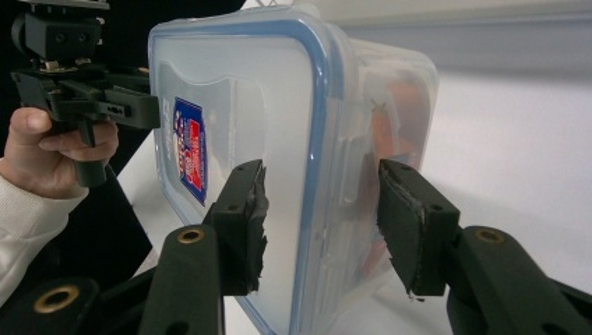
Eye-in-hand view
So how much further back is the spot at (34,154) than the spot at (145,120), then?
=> 0.06 m
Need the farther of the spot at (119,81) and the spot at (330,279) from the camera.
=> The spot at (119,81)
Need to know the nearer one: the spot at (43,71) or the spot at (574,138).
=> The spot at (574,138)
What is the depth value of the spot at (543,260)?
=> 0.14 m
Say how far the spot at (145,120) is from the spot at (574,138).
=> 0.25 m
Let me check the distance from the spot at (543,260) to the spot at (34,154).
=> 0.38 m
